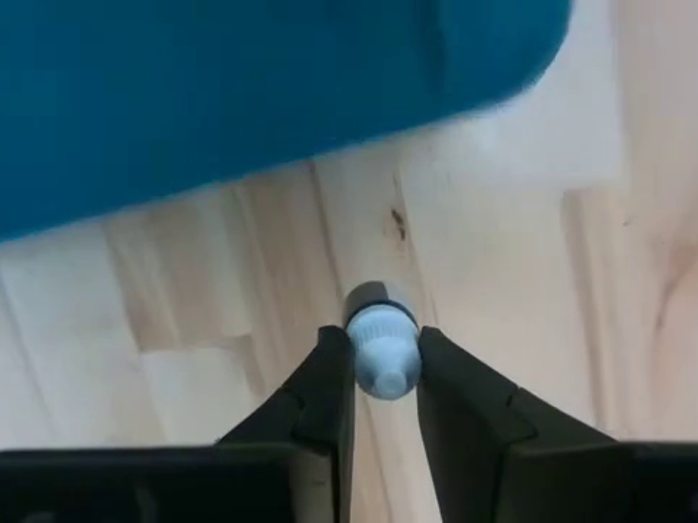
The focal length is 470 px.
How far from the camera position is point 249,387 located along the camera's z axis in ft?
0.562

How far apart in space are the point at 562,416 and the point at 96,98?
0.537ft

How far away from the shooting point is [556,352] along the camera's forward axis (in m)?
0.163

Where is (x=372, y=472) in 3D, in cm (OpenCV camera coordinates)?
(0.9, 7.9, 17.5)

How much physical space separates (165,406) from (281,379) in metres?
0.046

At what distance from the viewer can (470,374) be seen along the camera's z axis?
8.0 centimetres

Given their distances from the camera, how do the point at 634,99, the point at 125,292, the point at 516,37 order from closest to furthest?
the point at 516,37 → the point at 634,99 → the point at 125,292

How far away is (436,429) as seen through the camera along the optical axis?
0.085m

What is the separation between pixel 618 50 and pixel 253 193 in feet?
0.400

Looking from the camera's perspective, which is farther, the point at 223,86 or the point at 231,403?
the point at 231,403

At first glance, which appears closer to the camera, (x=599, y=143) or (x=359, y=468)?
(x=599, y=143)

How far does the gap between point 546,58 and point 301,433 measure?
0.245 feet

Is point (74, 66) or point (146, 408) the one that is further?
point (146, 408)

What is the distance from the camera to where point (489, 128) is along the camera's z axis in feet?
0.493

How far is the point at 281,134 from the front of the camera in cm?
15.3

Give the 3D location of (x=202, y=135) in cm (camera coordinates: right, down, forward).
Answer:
(-4.9, -4.2, 15.5)

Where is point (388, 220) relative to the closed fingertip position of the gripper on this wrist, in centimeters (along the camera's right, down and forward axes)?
(0.5, -3.3, 4.8)

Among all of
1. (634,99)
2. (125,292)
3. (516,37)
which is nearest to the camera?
(516,37)

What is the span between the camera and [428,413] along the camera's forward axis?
0.090m

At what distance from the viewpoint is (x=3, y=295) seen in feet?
0.557

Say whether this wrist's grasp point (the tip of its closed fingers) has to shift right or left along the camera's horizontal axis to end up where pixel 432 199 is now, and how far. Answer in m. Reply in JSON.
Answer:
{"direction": "right", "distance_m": 0.020}

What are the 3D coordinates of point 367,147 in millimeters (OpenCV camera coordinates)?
(6, -37, 153)

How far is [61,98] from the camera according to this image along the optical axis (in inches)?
6.13

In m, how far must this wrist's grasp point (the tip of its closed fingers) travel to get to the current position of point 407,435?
0.078

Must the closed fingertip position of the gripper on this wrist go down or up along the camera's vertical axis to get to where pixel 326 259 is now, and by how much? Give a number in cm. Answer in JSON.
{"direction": "up", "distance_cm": 2.0}

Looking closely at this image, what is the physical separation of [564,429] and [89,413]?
17.6cm

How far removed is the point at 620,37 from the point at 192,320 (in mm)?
166
